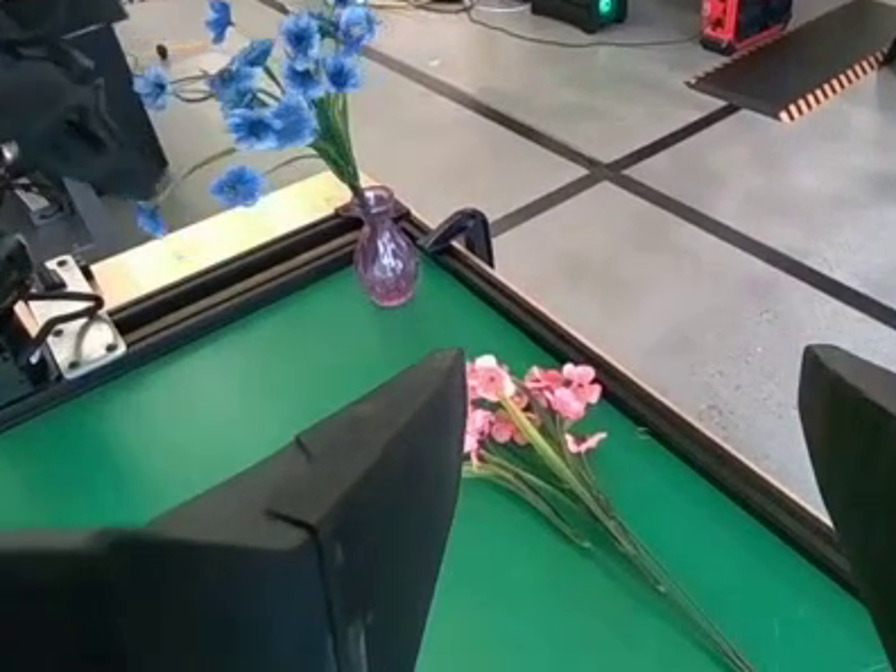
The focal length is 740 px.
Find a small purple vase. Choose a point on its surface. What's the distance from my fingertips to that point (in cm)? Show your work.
Where the fingertips would meet: pixel (630, 384), depth ~ 10.9 cm
Small purple vase: pixel (388, 256), depth ~ 66.1 cm
Ahead = object depth - fingertip depth = 66.1 - 10.9 = 55.2 cm
Right of the fingertips ~ -16.4 cm
Down from the fingertips ~ -2.1 cm
Total distance = sqrt(ahead**2 + right**2 + down**2) = sqrt(55.2**2 + (-16.4)**2 + (-2.1)**2) = 57.6 cm
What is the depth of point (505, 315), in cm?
67.9
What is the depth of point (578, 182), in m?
2.409
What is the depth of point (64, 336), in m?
0.632
